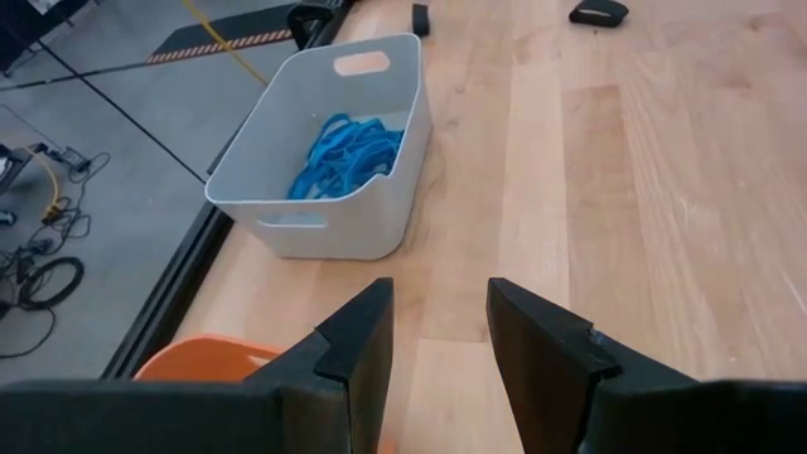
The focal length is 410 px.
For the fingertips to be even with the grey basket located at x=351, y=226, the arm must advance 17.0 cm.
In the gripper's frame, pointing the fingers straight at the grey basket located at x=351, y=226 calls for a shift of 4.9 cm left and 3.8 cm down.
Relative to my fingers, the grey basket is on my left.
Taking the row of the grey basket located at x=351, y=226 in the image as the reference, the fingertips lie below it.
